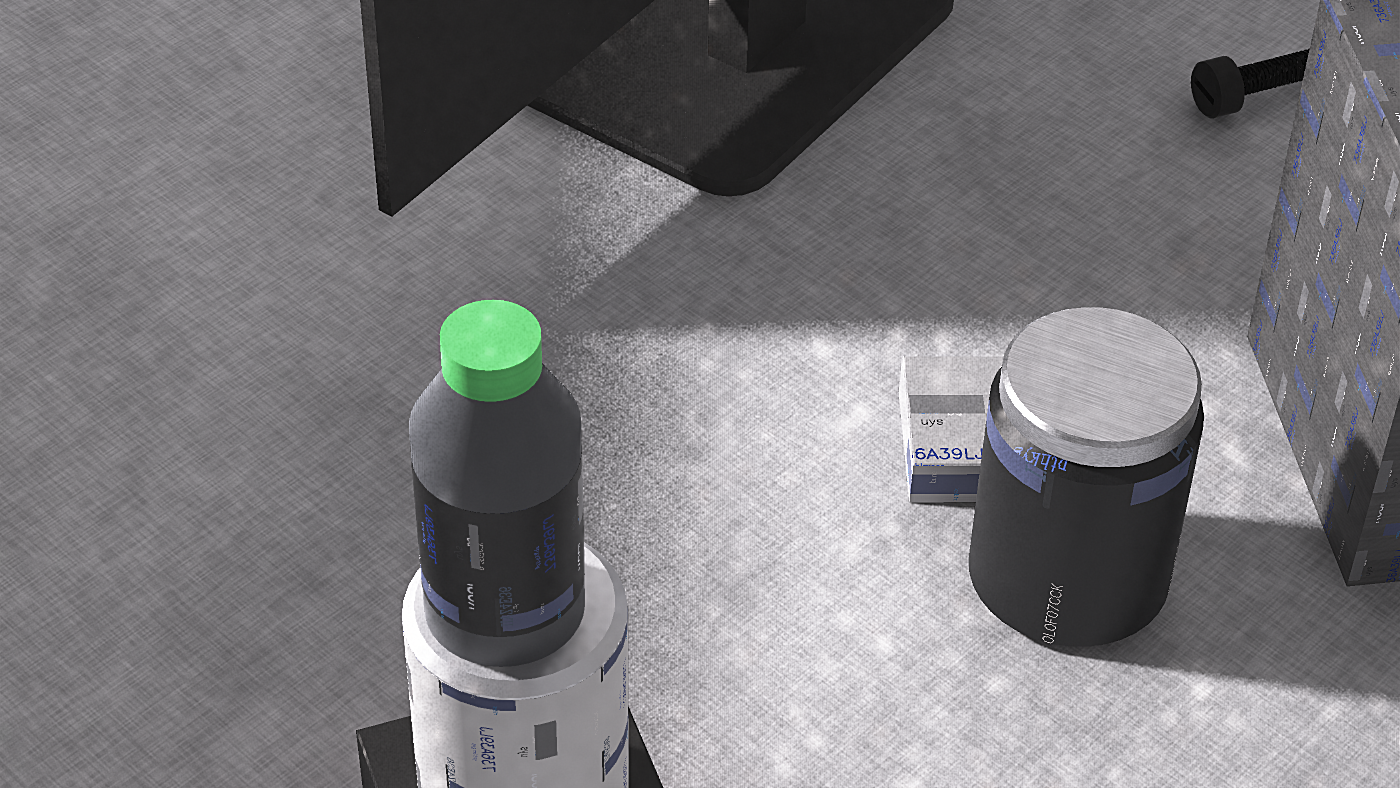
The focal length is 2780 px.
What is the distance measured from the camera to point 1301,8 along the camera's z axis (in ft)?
5.01

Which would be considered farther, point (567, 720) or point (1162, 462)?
point (1162, 462)

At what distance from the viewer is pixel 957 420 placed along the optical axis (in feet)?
4.15

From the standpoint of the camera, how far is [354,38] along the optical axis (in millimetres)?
1494

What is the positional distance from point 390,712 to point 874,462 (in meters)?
0.26

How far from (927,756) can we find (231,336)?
40.3 cm

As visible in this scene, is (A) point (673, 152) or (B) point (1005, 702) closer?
(B) point (1005, 702)

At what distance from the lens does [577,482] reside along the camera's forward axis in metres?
0.86

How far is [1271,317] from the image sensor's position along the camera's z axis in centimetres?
130.3

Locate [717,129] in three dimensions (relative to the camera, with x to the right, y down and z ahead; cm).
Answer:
(0.9, -13.6, 143.0)

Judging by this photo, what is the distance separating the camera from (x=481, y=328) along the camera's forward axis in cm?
82.5

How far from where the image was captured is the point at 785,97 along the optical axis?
4.755 feet

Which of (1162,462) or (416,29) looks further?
(416,29)

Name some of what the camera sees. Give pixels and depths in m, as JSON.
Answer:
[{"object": "jar", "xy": [1085, 476], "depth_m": 1.126}]

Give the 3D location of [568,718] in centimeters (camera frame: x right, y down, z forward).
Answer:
(-4.3, 10.5, 90.4)

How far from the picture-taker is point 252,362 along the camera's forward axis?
1320mm

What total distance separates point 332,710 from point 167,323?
25.4cm

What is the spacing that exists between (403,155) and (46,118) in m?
0.27
